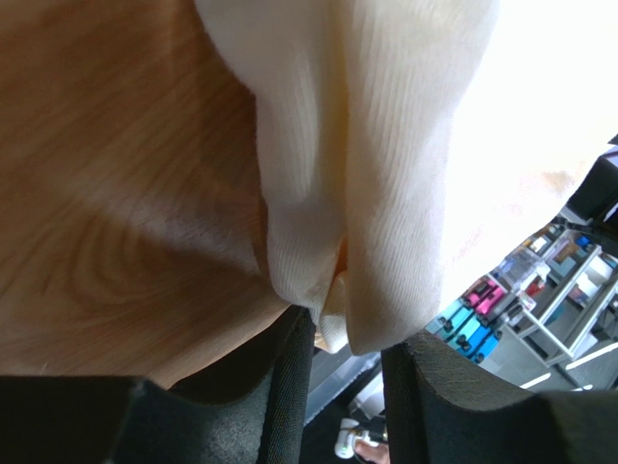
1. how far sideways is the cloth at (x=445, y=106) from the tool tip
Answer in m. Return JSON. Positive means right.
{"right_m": 0.014}
